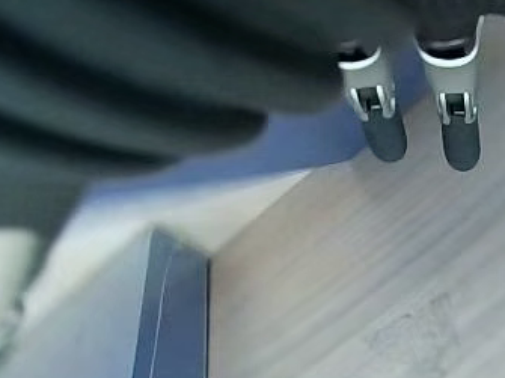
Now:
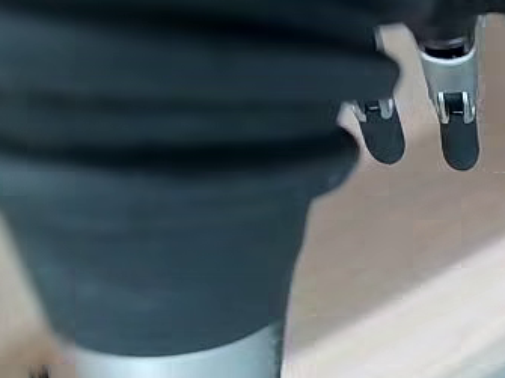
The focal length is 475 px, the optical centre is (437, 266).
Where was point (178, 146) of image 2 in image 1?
on the gripper
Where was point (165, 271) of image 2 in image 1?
on the gripper
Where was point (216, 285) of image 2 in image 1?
on the gripper
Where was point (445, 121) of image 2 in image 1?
on the gripper
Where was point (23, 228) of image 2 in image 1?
on the gripper
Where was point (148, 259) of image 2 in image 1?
on the gripper
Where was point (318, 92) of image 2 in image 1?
on the gripper
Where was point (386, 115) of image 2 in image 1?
on the gripper
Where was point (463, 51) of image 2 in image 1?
on the gripper
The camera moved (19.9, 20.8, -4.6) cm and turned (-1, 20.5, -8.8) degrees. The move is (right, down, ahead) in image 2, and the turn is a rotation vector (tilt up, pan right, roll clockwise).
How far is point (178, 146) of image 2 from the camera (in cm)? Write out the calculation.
Match in image 1: it moves with the camera, so can't triangulate
Depth ≈ 4.6 cm
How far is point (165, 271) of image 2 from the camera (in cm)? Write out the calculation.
Match in image 1: it moves with the camera, so can't triangulate
Depth ≈ 5.4 cm
